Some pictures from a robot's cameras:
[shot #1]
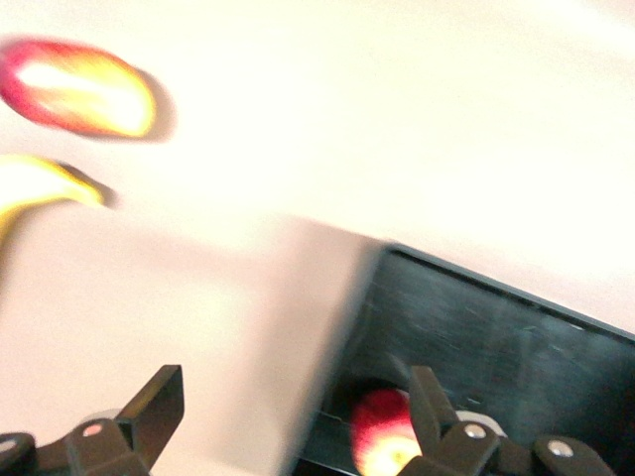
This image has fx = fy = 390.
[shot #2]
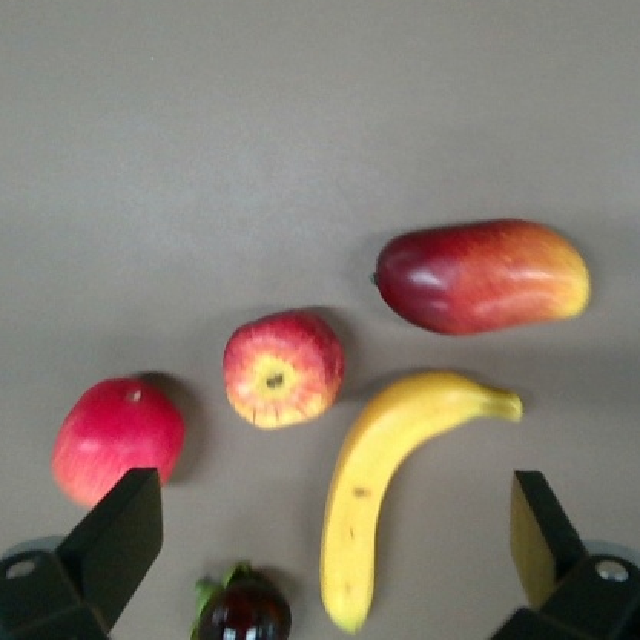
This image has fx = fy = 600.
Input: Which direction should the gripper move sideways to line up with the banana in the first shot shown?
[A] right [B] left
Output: [B]
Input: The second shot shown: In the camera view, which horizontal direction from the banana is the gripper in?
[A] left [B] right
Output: [A]
